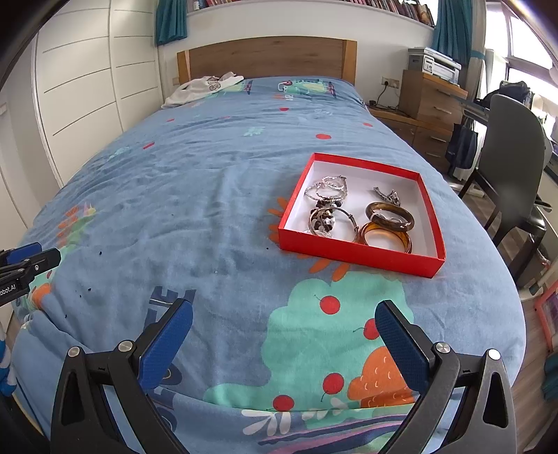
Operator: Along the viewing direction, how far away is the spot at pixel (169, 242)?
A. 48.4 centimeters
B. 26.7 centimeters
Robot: B.
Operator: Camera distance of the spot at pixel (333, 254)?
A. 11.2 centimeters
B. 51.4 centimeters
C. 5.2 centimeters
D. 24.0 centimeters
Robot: D.
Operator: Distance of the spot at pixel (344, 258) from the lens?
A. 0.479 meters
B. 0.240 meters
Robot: B.
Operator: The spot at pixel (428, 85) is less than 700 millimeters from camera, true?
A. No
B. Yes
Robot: A.
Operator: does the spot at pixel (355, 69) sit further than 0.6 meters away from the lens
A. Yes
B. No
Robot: A.
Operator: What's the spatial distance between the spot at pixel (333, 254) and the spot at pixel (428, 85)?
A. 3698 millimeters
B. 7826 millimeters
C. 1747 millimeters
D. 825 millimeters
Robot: C.
